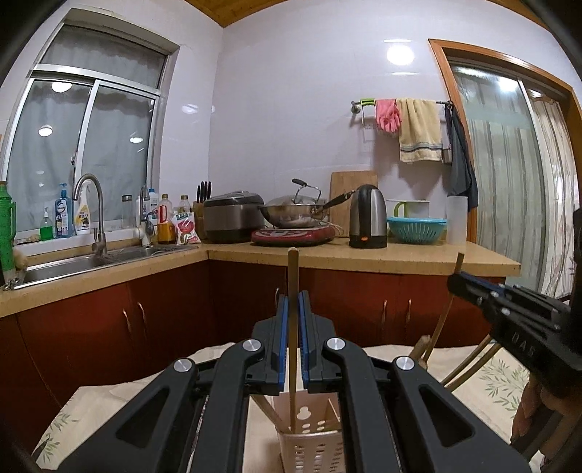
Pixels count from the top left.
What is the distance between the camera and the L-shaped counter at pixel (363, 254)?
66.9 centimetres.

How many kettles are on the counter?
There is one kettle on the counter.

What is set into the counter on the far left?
It is a metal sink.

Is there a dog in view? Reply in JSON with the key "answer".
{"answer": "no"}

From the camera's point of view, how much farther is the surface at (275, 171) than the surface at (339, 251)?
57.5 centimetres.

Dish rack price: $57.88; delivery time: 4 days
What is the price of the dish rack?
$57.88

